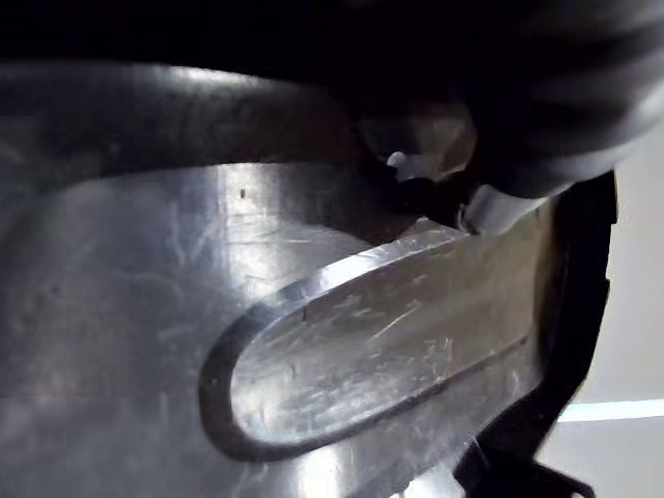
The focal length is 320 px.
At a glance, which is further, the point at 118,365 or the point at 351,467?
the point at 351,467

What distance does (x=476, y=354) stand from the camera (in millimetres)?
146

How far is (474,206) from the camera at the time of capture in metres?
0.077

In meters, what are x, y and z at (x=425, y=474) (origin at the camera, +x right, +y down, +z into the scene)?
(0.038, 0.091, 0.142)

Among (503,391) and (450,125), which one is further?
(503,391)

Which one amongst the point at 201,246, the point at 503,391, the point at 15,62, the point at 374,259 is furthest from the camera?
the point at 503,391

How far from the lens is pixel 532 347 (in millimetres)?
185

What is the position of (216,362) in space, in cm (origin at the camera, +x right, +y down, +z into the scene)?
(-2.8, 2.2, 7.5)

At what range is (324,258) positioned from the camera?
8.6 cm

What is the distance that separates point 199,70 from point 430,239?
0.077 metres

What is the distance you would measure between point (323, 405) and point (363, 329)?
2.4 cm

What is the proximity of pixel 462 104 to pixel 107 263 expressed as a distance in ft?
0.277

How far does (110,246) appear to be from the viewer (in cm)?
6.1

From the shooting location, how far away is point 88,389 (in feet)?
0.200

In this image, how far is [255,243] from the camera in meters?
0.076

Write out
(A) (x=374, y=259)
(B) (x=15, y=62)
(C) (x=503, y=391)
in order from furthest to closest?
(C) (x=503, y=391)
(A) (x=374, y=259)
(B) (x=15, y=62)

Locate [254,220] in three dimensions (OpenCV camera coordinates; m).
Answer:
(-0.020, -0.011, 0.075)

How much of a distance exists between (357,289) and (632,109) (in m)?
0.067

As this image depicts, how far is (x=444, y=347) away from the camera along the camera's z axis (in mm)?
125

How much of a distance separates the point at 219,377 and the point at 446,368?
92 millimetres

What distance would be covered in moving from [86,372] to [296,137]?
6.3cm

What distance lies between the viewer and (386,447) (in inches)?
4.68
